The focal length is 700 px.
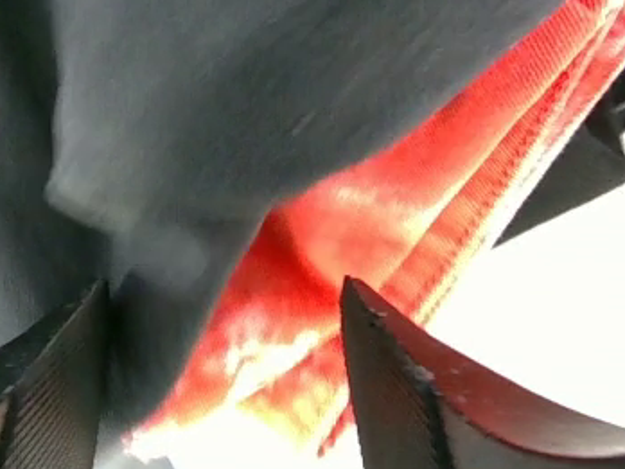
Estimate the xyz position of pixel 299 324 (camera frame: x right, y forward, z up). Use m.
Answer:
(-0.004, 0.175, -0.022)

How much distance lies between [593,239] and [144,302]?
0.179 m

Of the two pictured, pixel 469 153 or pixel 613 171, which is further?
pixel 613 171

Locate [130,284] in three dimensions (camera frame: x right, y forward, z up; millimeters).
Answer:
(-37, 136, -10)

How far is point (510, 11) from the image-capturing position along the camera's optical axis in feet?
0.370

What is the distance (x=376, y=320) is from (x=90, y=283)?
6.0 cm

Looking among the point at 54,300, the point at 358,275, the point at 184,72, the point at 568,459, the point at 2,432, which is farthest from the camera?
the point at 358,275

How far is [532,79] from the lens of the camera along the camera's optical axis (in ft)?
0.470

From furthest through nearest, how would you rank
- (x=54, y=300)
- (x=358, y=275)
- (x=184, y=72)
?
1. (x=358, y=275)
2. (x=54, y=300)
3. (x=184, y=72)

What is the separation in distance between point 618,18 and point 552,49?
0.016 metres

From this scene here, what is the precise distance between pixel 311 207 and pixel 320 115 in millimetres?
54

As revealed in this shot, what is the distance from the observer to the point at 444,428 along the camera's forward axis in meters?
0.078

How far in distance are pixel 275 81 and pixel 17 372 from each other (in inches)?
2.29

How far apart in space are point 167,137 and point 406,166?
0.059 metres

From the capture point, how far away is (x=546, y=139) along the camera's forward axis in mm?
156

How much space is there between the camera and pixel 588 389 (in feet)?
0.895

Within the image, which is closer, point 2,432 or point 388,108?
point 2,432

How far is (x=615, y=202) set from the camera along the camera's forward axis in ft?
0.812

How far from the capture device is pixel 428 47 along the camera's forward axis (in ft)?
0.364

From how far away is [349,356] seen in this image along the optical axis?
13.6cm

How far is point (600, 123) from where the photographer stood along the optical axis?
0.195m

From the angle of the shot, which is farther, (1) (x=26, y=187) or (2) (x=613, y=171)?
(2) (x=613, y=171)

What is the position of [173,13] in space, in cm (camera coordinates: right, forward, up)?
(-2.4, 11.4, 3.8)
